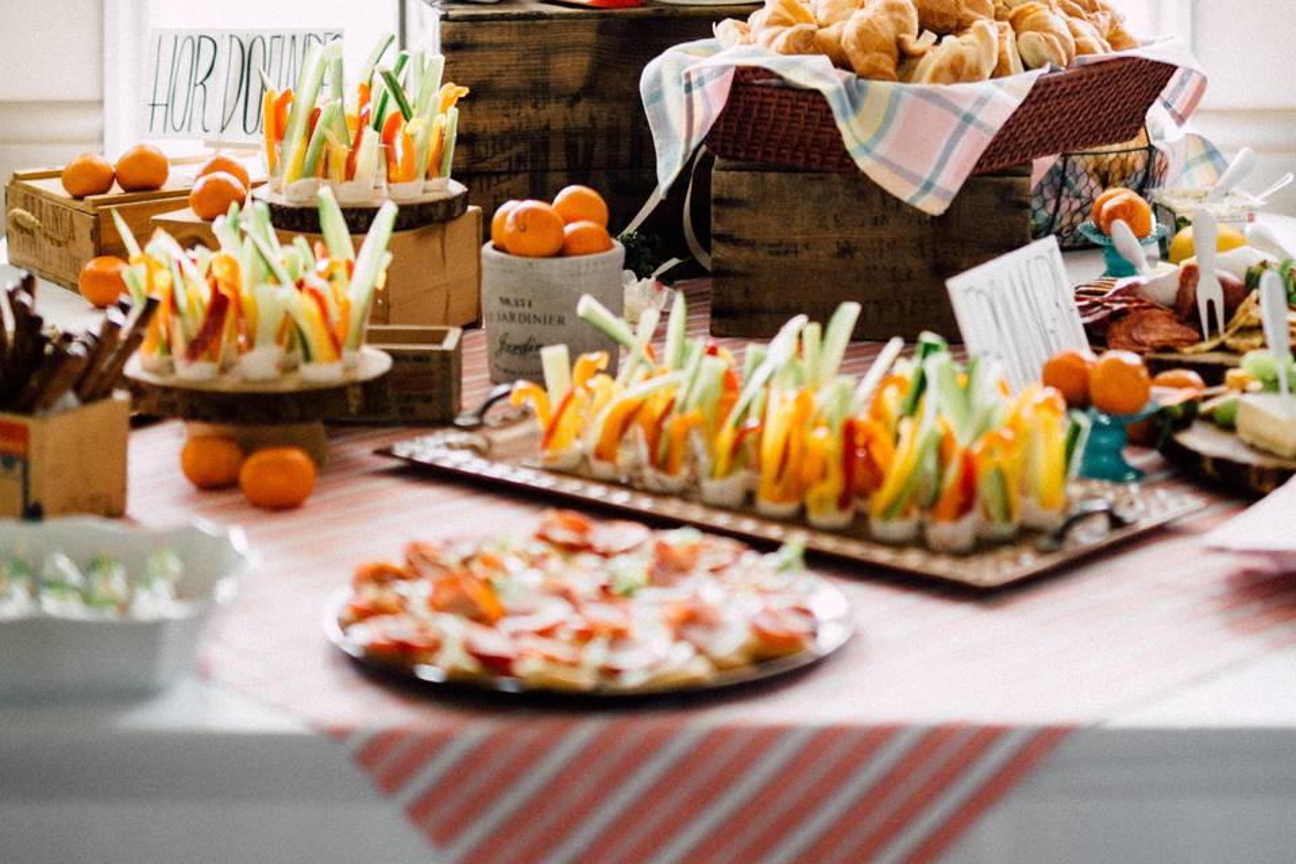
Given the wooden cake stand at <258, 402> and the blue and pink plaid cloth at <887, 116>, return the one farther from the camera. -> the blue and pink plaid cloth
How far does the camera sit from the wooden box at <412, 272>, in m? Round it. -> 3.1 m
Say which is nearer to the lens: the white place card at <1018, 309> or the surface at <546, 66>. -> the white place card at <1018, 309>
